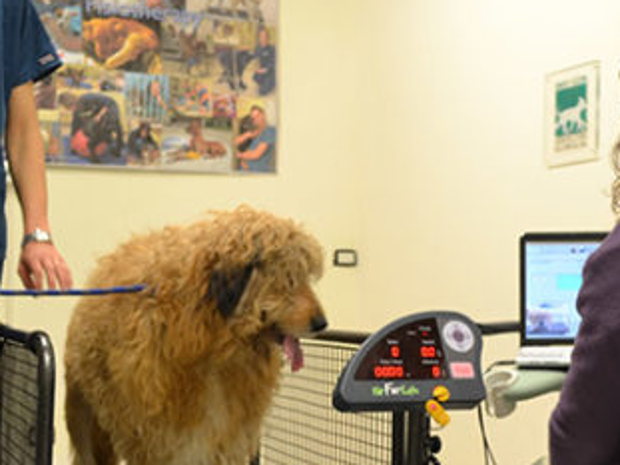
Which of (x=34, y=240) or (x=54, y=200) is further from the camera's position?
(x=54, y=200)

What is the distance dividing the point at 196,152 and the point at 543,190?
6.59ft

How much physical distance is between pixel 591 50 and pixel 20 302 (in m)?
2.88

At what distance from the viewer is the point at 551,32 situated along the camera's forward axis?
431 cm

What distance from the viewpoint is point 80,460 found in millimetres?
2671

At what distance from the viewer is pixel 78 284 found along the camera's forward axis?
5737 mm

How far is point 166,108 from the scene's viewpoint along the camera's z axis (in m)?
5.62

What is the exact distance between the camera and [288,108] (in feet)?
19.3

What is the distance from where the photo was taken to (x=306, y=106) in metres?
5.92

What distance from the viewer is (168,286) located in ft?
7.31

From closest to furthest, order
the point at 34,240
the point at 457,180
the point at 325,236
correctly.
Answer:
the point at 34,240 → the point at 457,180 → the point at 325,236

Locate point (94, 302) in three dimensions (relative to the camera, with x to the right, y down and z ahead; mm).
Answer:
(-461, 152, 2498)

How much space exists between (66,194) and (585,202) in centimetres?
258

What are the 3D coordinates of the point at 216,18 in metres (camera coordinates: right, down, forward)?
(-0.46, -1.06, 5.75)

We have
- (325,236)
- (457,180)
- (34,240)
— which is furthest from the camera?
(325,236)

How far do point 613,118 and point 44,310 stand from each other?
2875 millimetres

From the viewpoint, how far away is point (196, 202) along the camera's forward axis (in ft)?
18.6

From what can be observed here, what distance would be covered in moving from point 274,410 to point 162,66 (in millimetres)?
3308

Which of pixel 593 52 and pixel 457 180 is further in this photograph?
pixel 457 180

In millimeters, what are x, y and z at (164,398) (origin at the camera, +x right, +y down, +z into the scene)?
(-279, 322, 2219)

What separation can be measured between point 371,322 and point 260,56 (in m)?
1.46

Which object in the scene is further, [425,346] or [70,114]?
[70,114]

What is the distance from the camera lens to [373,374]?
5.87 feet
